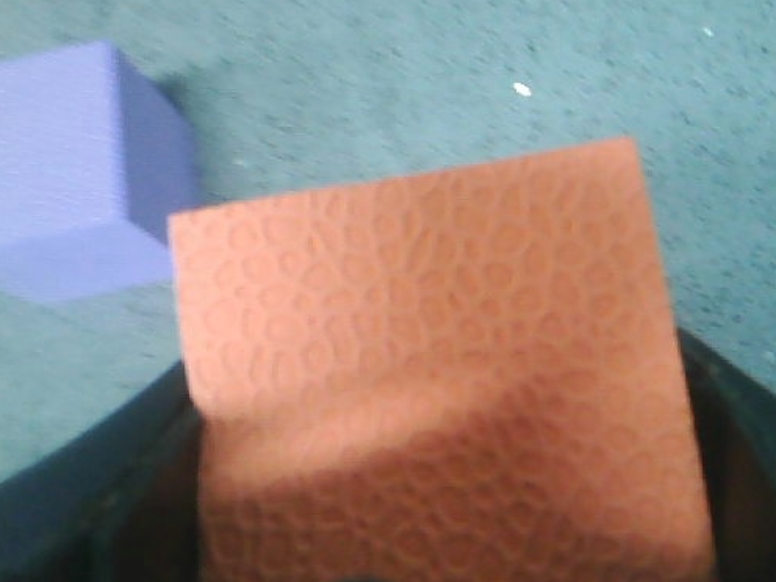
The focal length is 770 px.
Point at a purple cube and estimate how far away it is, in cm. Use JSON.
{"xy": [71, 154], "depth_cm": 23.0}
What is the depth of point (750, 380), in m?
0.094
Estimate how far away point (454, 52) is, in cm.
30.2
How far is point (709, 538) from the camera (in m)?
0.089
